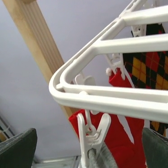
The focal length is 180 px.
Question: Distance between end-effector fingertips and the wooden rack at (35,38)? Give it in mm.
Answer: 146 millimetres.

